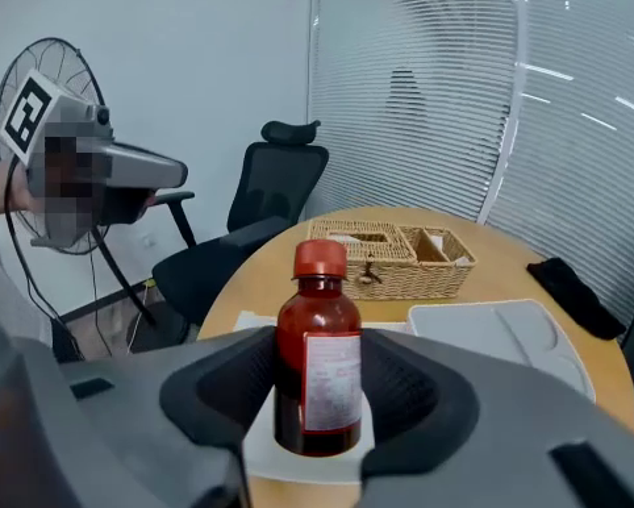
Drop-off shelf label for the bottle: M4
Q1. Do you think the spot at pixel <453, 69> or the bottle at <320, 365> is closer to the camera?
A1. the bottle at <320, 365>

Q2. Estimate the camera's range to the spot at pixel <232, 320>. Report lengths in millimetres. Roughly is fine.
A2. 304 mm

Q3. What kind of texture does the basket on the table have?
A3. It has a woven, wicker-like texture.

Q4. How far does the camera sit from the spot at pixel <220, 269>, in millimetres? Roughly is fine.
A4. 783 mm

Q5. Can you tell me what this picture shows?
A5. A gripper's dark padded fingers hold a reddish-brown bottle with a red cap over a round wooden table, with a wicker basket, an office chair and a fan in the room behind.

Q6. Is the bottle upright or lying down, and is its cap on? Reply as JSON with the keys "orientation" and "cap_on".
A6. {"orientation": "upright", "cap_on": true}

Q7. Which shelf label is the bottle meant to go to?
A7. The bottle is meant to go to the shelf labelled M4.

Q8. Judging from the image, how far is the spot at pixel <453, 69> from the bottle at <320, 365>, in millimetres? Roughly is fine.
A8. 899 mm

